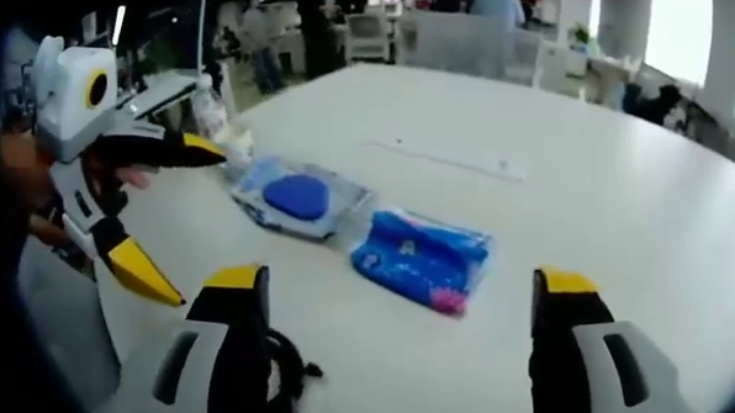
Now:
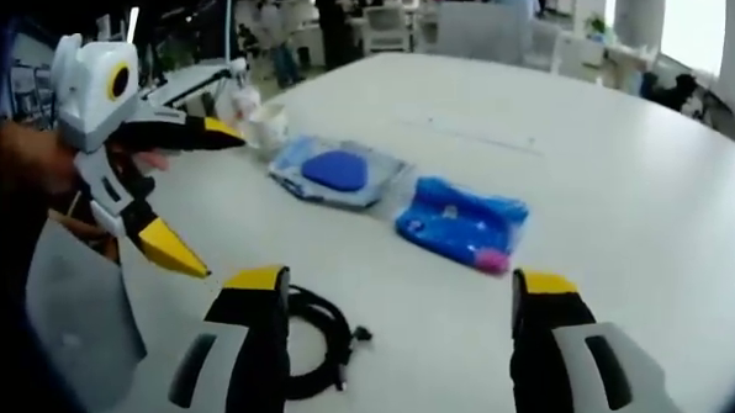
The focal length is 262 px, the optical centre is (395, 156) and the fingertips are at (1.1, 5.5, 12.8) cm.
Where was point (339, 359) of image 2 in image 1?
[292, 392]
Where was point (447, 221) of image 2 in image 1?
[404, 257]
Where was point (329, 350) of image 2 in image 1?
[282, 383]
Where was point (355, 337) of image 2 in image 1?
[307, 373]
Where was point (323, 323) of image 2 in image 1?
[278, 356]
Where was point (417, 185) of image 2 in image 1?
[373, 218]
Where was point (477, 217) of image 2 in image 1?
[436, 254]
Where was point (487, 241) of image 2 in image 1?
[445, 280]
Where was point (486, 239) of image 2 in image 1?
[444, 278]
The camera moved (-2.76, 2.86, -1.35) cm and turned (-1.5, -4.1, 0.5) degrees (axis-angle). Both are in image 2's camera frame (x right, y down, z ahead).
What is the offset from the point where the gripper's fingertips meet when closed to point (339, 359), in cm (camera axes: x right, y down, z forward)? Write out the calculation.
Match in image 1: (292, 392)
Lens distortion: too large to triangulate
Estimated depth ~ 15.5 cm
Right of the camera ~ -4.4 cm
Down from the camera ~ 15.9 cm
Offset = (right, down, depth) - fingertips = (-4.4, 15.9, 15.5) - (1.1, 5.5, 12.8) = (-5.5, 10.4, 2.7) cm
Would closing now pinch that exact spot? no
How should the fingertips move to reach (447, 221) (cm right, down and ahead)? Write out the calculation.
Match in image 1: (404, 257)
Lens distortion: too large to triangulate
Estimated depth ~ 27.5 cm
Right of the camera ~ 5.6 cm
Down from the camera ~ 7.1 cm
Offset = (right, down, depth) - fingertips = (5.6, 7.1, 27.5) - (1.1, 5.5, 12.8) = (4.5, 1.6, 14.7) cm
Would closing now pinch that exact spot? no
